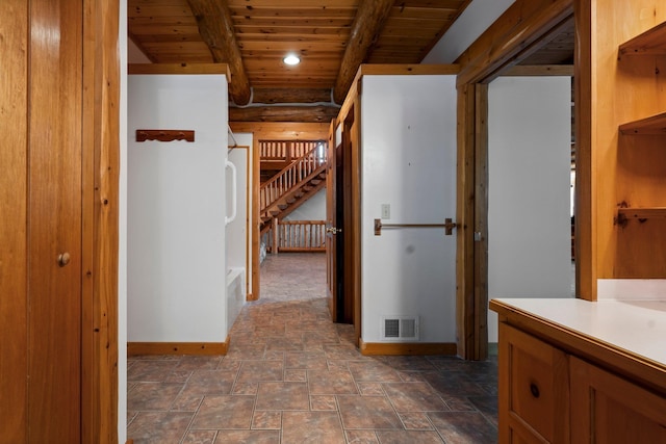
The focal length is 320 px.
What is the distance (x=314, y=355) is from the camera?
2.61 metres

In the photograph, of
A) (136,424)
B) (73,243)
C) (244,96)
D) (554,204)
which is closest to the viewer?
(73,243)

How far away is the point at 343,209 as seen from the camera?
353 cm

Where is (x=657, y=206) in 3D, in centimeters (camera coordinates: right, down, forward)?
(130, -6, 129)

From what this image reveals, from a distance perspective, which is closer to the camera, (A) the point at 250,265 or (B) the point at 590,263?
(B) the point at 590,263

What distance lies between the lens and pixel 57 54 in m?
1.11

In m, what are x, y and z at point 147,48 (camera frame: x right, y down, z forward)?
(-1.90, -1.78, 3.29)

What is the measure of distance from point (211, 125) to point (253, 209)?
182 centimetres

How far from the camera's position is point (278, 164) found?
10711 millimetres

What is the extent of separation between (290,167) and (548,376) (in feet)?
31.5

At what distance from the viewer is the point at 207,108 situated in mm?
2598

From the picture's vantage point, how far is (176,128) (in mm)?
2574

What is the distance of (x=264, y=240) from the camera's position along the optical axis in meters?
10.7

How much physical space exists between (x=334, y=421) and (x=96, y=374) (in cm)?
116

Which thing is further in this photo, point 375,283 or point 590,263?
point 375,283

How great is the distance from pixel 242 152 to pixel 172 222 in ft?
6.34

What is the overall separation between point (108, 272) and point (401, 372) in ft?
6.42

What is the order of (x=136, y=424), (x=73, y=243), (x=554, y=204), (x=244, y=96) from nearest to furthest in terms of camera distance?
(x=73, y=243), (x=136, y=424), (x=554, y=204), (x=244, y=96)

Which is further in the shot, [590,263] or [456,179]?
[456,179]

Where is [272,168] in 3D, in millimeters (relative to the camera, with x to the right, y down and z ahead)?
(-2054, -1791, 10867)

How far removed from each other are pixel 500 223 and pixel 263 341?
2270 mm

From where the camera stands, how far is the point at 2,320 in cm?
92

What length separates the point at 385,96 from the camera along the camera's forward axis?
2.62 m
